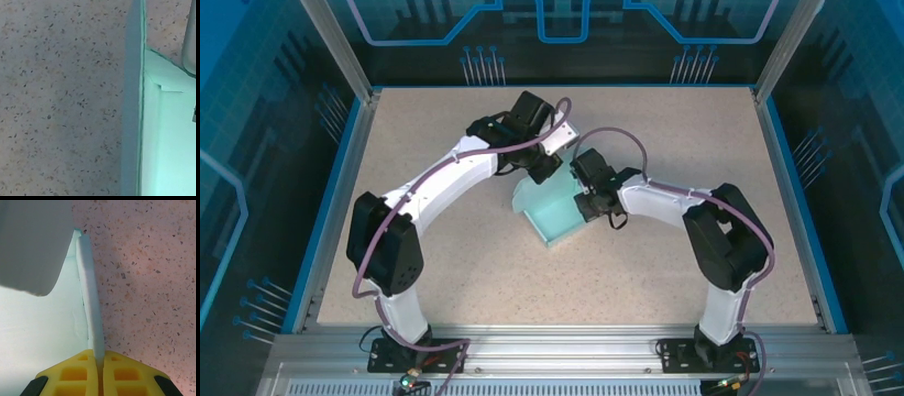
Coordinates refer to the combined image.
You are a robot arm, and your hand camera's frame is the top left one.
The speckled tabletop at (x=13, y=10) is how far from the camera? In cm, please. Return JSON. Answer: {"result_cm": 29.0}
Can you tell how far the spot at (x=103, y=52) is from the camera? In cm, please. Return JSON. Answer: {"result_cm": 27.0}
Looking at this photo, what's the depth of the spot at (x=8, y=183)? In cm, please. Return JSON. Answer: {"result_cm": 27.3}
